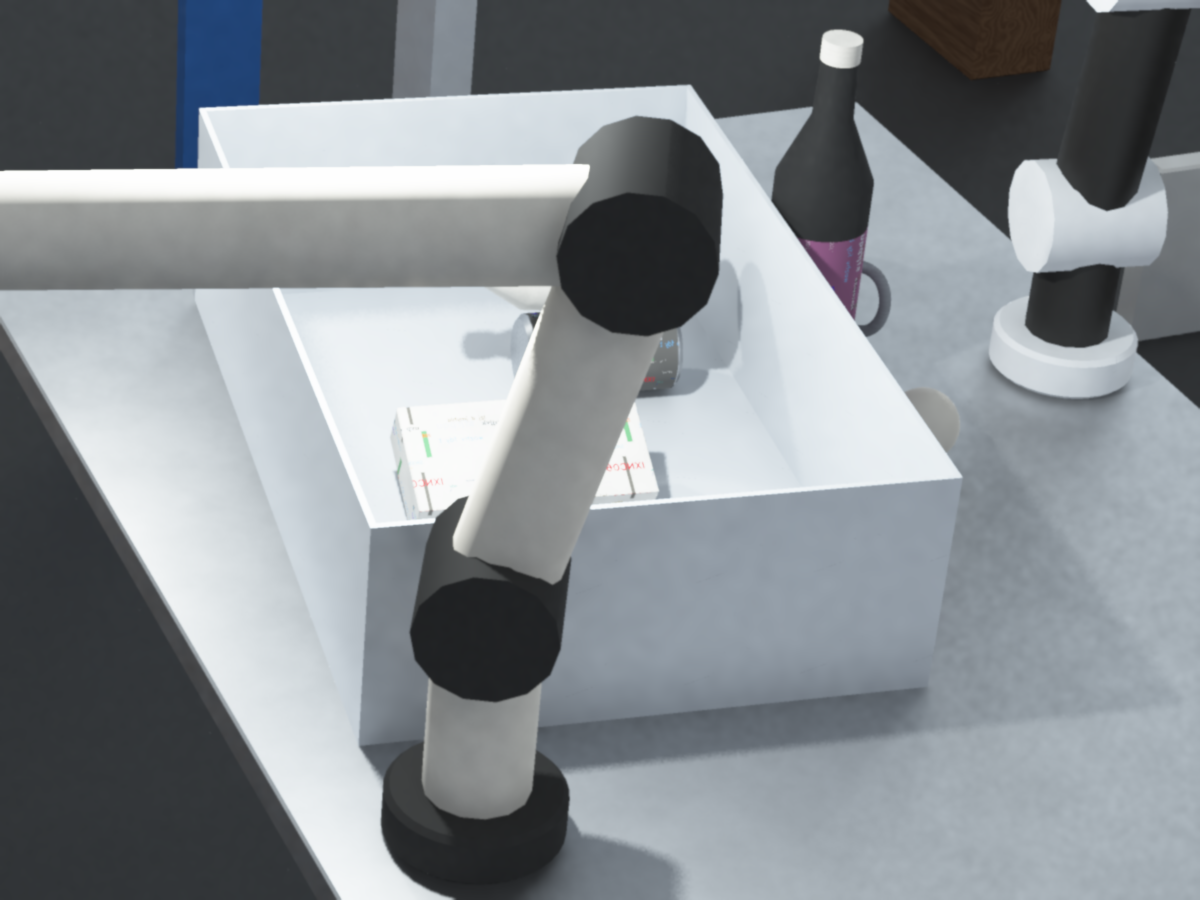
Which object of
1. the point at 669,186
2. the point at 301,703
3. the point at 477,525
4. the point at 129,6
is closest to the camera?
the point at 669,186

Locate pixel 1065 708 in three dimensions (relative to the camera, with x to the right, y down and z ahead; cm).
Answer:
(31.9, 17.7, 224.5)

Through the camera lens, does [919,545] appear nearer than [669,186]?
No

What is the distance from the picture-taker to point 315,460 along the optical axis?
220.6 cm

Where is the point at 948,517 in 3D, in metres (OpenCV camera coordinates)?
(0.232, 0.045, 2.180)

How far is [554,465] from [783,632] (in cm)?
35.2

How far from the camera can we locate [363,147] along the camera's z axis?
8.501 feet

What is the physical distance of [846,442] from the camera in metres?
2.357

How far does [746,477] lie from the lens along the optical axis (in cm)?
246.1

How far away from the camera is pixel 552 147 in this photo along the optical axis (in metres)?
2.639

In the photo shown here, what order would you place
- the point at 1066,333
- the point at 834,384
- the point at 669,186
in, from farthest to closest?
1. the point at 1066,333
2. the point at 834,384
3. the point at 669,186

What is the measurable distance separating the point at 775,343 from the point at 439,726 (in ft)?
1.927

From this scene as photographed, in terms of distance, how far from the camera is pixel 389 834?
80.54 inches

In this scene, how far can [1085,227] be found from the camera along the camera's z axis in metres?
2.539

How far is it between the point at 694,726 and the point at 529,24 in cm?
331.8

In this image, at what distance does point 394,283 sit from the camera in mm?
1855

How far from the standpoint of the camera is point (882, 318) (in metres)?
2.605

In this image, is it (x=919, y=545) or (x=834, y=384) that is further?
(x=834, y=384)

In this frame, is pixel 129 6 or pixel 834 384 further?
pixel 129 6

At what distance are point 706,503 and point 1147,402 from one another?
623 mm

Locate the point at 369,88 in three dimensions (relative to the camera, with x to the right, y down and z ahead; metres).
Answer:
(-0.360, -0.565, 5.128)

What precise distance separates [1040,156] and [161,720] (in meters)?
2.009

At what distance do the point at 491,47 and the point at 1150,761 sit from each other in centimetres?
325.7
